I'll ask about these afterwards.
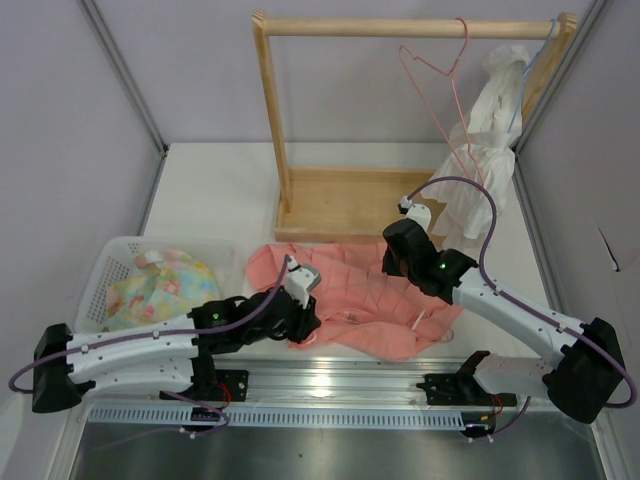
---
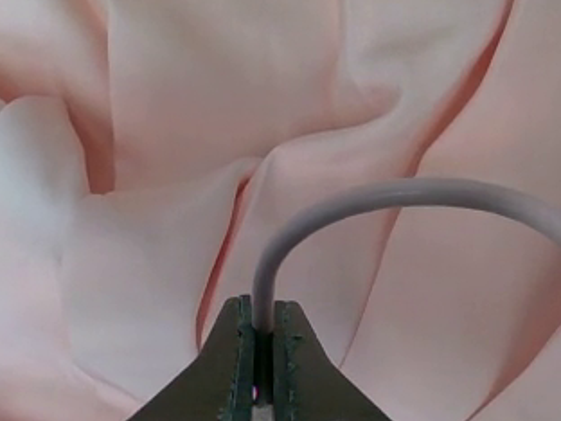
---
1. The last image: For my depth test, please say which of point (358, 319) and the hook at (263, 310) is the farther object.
Seen from the camera, of point (358, 319) and the hook at (263, 310) the further one is point (358, 319).
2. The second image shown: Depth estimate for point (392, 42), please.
The camera's distance to point (392, 42) comes out to 25.7 centimeters.
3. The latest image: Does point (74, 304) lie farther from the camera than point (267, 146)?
No
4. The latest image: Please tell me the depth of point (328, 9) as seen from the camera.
From the lens, point (328, 9) is about 27.7 centimeters away.
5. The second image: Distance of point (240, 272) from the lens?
The camera's distance to point (240, 272) comes out to 24.1 centimeters.
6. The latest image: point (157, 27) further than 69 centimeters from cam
No
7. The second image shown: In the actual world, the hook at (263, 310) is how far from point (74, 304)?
In the real scene, the hook at (263, 310) and point (74, 304) are separated by 11.0 centimeters, point to point.
